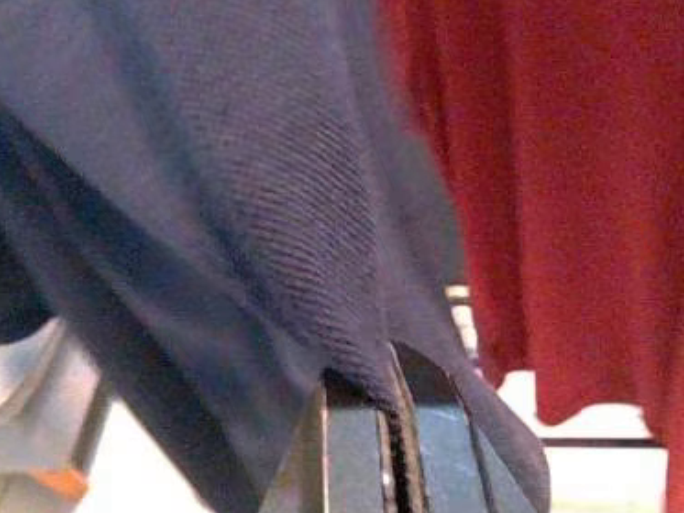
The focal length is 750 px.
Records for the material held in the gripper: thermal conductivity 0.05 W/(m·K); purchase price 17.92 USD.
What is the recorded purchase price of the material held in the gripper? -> The recorded purchase price is 17.92 USD.
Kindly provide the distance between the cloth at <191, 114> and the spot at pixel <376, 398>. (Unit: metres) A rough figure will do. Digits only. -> 0.04
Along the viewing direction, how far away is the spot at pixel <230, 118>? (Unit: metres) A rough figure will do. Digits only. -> 0.09
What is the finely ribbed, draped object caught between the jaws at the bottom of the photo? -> It is a piece of fabric.
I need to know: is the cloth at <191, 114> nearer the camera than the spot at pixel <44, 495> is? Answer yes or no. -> Yes.
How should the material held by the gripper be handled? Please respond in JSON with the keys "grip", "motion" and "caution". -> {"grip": "firm but gentle", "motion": "slow and smooth", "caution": "avoid snagging or overstretching the material"}
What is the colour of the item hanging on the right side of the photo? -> The item hanging on the right side is red.
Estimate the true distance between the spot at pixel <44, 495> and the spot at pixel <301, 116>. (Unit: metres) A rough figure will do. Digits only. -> 1.09
